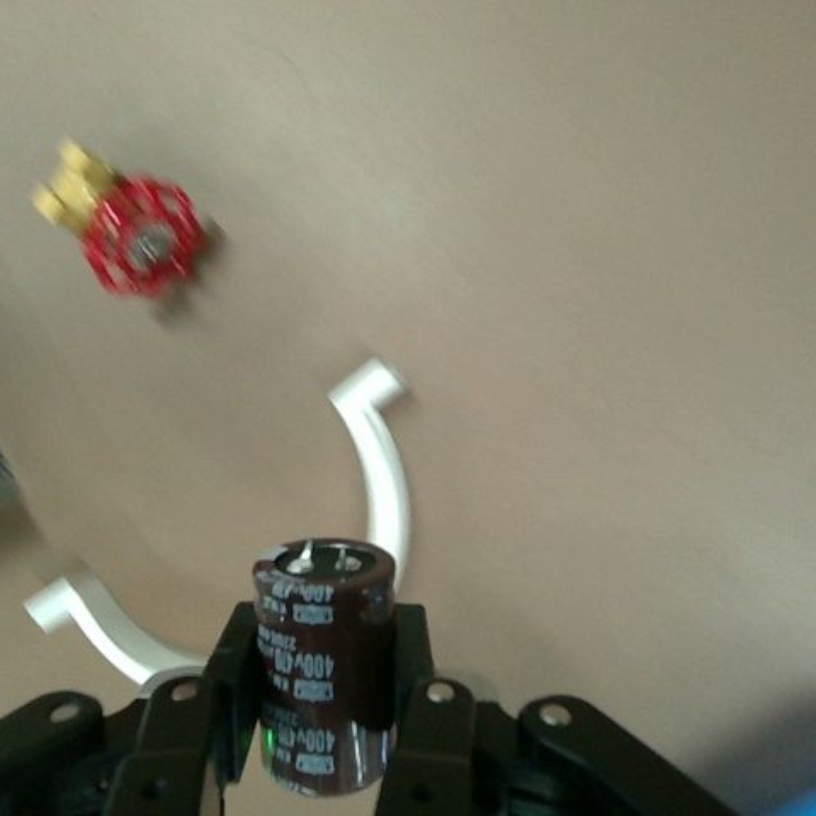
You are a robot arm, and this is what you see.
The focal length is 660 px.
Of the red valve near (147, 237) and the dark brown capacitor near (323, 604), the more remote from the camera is the red valve.
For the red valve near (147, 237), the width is 4.5 cm.
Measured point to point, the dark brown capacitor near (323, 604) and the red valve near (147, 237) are 19.4 cm apart.
